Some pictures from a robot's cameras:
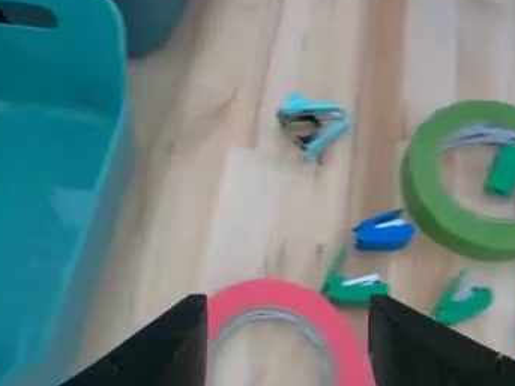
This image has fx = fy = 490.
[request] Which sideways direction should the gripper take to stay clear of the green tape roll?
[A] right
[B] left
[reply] B
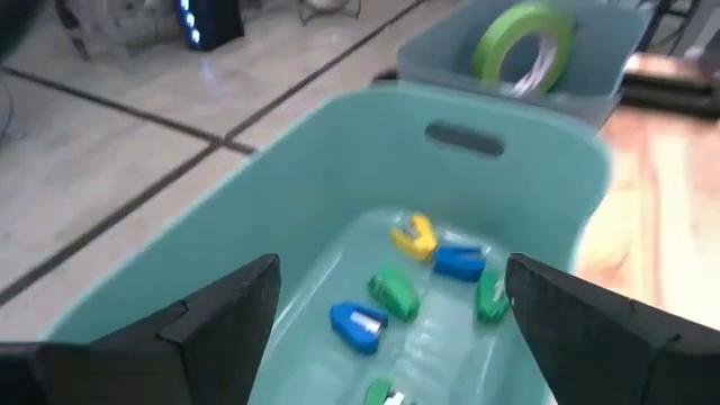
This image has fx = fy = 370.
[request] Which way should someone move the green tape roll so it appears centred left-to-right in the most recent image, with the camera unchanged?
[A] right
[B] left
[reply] B
